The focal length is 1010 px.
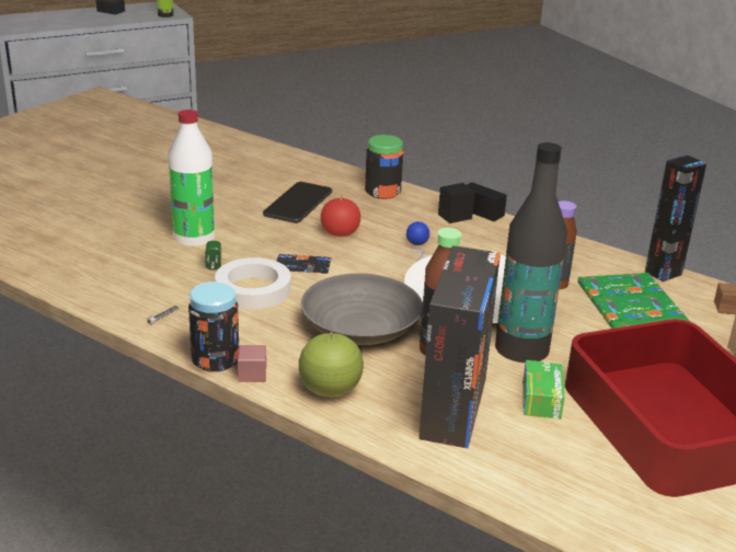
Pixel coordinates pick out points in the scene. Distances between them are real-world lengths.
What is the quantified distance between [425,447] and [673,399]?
34.6cm

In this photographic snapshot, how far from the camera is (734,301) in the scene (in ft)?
4.918

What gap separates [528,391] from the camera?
1.259 metres

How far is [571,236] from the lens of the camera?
1512mm

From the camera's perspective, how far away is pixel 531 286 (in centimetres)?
131.7

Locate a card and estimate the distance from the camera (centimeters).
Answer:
(305,263), 159.7 centimeters

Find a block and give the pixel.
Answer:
(456,203)

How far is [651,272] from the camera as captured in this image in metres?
1.604

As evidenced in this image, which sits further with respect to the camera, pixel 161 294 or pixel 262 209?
pixel 262 209

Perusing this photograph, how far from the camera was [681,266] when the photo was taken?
5.248 ft

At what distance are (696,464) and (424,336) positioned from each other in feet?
1.308

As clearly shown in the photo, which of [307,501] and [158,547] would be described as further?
[307,501]

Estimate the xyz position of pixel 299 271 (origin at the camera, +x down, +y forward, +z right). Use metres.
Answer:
(-0.008, 1.574, -0.107)

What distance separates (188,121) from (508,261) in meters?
0.558

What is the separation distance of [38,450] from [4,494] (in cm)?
14.5

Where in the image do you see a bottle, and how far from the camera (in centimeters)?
[191,183], 158.1 centimeters

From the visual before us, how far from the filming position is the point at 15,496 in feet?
6.779

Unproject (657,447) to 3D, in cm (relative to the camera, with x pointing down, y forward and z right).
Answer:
(19.3, 113.4, 32.6)

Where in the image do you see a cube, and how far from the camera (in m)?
[252,364], 1.297 m

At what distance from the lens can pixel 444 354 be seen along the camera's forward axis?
1.154 m

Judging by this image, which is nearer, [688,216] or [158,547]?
[688,216]
